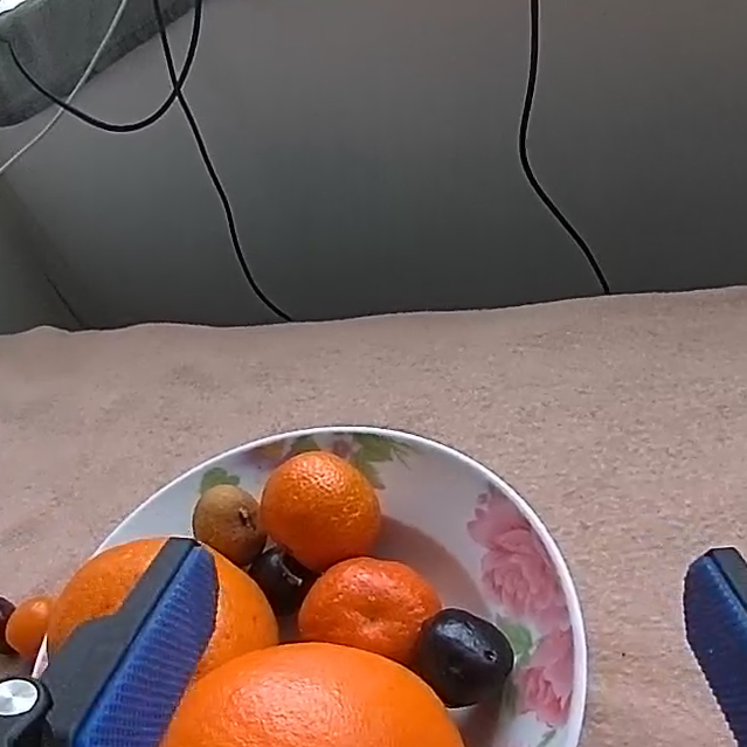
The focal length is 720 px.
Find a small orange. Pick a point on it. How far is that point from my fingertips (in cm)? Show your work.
Where the fingertips would meet: at (450, 561), depth ≈ 12.9 cm
Small orange: at (320, 509), depth ≈ 20.0 cm
Ahead = object depth - fingertip depth = 20.0 - 12.9 = 7.1 cm
Right of the fingertips ≈ -3.6 cm
Down from the fingertips ≈ 0.5 cm
Total distance = √(ahead² + right² + down²) = √(7.1² + (-3.6)² + 0.5²) = 8.0 cm
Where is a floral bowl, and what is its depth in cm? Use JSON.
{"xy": [456, 519], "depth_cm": 21.3}
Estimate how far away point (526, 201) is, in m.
0.422
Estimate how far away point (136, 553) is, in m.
0.186
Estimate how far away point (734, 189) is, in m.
0.384
